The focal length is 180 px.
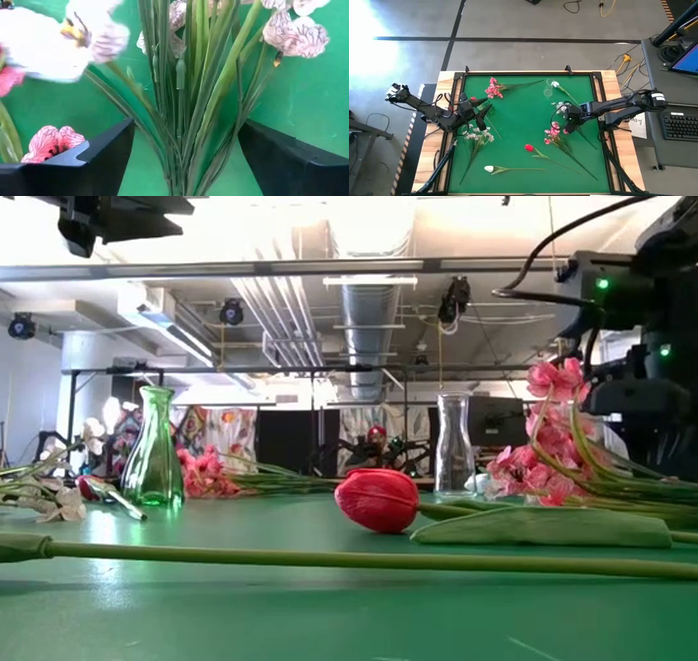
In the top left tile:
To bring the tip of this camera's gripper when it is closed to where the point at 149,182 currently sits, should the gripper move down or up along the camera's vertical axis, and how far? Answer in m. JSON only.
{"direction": "down", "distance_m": 0.040}

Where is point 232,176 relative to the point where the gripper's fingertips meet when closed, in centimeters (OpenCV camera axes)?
(2.8, 3.4, 0.6)

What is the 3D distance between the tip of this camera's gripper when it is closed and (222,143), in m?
0.022

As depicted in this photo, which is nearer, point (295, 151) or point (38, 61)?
point (295, 151)

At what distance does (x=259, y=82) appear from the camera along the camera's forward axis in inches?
4.01

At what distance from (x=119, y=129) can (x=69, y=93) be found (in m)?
0.051

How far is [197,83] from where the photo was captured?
3.87 inches

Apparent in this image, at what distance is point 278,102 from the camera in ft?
0.339

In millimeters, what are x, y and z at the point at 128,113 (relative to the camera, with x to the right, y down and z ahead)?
(-28, 11, 111)

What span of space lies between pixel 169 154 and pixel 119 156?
36 mm

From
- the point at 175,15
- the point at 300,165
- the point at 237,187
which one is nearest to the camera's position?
the point at 300,165

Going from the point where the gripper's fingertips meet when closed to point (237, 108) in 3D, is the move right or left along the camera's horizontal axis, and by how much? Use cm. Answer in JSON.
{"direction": "right", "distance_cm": 2.7}

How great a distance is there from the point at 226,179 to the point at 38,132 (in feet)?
0.396

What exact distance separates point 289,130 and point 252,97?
0.032 m

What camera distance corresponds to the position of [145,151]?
0.379 ft

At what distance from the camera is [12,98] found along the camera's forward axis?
114 millimetres

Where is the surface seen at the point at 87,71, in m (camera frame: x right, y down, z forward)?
(-0.053, -0.015, 0.108)

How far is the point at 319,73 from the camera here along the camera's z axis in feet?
0.323

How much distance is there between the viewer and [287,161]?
0.225ft

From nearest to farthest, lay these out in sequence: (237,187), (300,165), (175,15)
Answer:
(300,165), (175,15), (237,187)

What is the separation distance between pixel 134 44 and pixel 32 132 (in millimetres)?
92

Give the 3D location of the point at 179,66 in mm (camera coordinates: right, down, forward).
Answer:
(3, -16, 97)

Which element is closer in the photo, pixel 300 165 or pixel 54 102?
pixel 300 165

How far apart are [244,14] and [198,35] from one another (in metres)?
0.028

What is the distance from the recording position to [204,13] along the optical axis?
9.2 centimetres

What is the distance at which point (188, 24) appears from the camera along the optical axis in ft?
0.309
